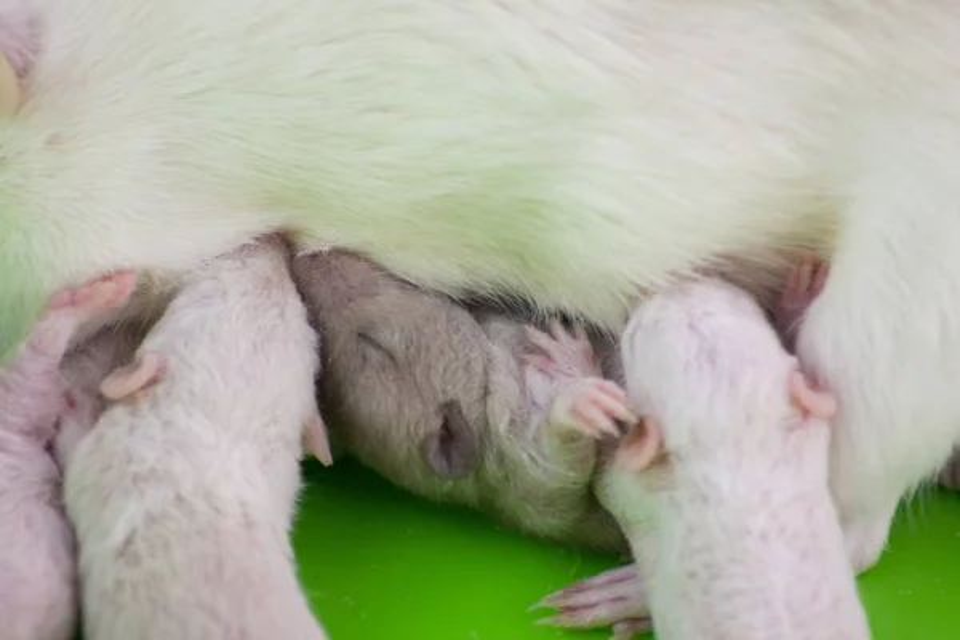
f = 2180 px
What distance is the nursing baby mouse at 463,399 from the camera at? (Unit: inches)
10.7in
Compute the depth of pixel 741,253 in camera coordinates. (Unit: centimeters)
27.4cm
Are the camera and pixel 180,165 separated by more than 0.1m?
yes
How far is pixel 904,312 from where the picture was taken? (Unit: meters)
0.255m
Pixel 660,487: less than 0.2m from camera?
no
